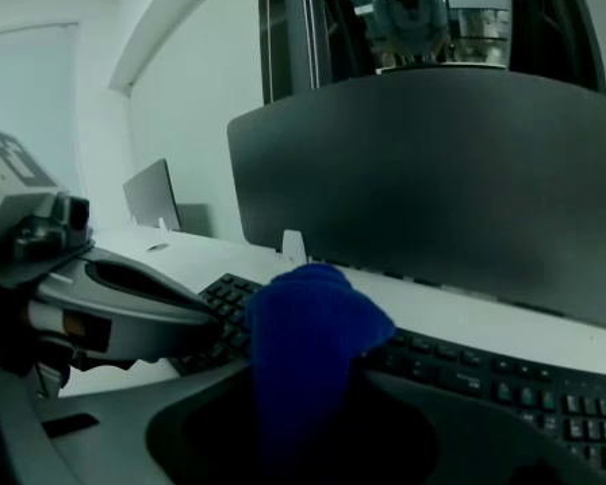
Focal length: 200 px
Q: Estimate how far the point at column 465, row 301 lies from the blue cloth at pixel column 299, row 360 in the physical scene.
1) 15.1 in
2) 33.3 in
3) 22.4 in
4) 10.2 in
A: 4
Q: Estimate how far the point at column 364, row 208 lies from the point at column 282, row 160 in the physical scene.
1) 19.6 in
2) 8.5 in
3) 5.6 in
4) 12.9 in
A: 3
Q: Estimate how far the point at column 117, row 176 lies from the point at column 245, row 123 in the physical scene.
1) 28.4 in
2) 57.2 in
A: 2
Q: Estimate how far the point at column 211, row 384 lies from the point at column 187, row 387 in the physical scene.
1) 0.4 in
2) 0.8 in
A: 1
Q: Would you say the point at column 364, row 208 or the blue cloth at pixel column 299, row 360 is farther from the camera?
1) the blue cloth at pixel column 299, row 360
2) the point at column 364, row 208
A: 2
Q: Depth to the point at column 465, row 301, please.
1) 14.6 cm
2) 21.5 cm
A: 2
